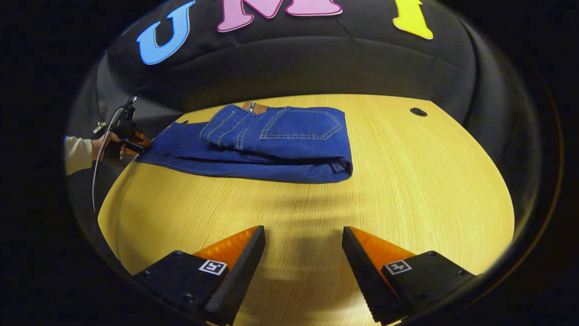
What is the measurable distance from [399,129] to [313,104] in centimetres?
26.0

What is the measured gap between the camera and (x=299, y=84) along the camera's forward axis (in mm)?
473

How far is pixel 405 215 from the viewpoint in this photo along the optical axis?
148mm

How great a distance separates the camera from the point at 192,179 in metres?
0.279

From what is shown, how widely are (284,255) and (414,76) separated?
64.4 centimetres

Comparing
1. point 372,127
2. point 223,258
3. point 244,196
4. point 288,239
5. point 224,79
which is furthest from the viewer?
point 224,79

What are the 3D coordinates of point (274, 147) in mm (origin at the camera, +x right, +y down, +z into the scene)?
(-23, -26, 235)

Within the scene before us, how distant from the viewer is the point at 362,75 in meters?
0.400

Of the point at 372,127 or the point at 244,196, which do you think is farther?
the point at 372,127

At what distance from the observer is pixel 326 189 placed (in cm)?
21.0

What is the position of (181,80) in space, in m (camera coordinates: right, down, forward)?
(-0.450, -0.375, 0.461)

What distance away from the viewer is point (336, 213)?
17.7 cm

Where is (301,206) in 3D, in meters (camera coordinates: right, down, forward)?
(0.015, 0.062, 0.197)

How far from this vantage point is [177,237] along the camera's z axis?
17.9 cm

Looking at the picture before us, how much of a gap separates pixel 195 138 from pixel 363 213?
42.8 centimetres

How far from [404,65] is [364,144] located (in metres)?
0.393

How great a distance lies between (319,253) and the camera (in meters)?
0.143

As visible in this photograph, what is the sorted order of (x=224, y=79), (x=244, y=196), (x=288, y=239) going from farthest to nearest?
(x=224, y=79) > (x=244, y=196) > (x=288, y=239)

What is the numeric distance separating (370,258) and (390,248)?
0.021 metres

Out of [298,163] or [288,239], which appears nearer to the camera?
[288,239]

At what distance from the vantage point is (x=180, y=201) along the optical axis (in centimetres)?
23.7

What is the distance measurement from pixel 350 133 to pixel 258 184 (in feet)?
0.685

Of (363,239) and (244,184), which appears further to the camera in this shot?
(244,184)
